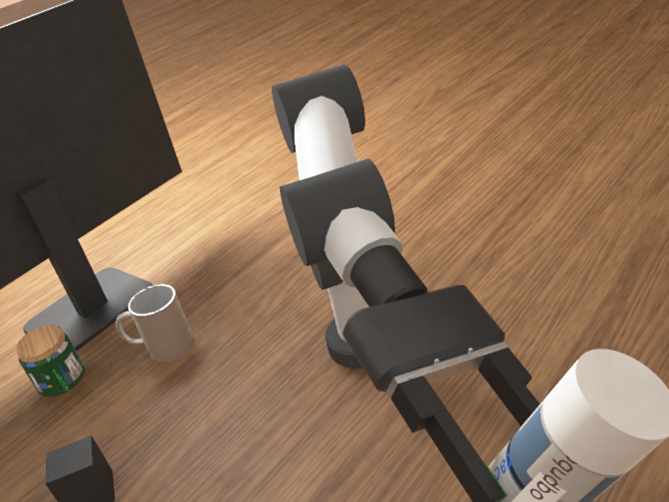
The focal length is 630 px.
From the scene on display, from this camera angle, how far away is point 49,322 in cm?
119.2

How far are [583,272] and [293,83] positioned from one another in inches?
23.93

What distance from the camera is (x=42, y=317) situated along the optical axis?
3.971ft

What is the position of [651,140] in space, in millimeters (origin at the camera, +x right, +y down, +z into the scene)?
(662, -230, 1357)

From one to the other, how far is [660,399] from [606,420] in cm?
4.5

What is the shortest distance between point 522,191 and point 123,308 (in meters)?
0.81

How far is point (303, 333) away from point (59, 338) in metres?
0.40

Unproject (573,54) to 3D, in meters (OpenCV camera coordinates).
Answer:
(0.679, -0.559, 1.834)

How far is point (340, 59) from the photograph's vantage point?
7.230 feet

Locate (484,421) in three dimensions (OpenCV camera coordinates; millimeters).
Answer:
(196, 224, 842)

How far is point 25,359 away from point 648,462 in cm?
88.7

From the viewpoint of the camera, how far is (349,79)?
0.71 metres

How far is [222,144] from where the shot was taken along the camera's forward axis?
1775 millimetres

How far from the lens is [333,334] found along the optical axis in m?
0.98

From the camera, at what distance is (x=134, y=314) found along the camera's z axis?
1.00 metres

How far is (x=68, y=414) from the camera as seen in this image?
38.91 inches

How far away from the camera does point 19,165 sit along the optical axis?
1.04 metres

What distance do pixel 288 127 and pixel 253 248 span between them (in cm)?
61.0
